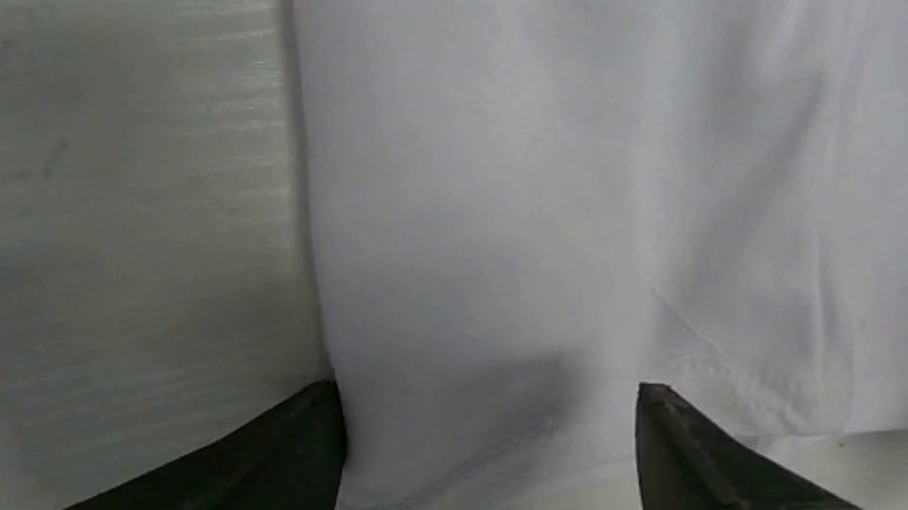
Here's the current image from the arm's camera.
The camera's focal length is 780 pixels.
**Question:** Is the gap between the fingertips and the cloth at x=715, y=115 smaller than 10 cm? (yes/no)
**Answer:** yes

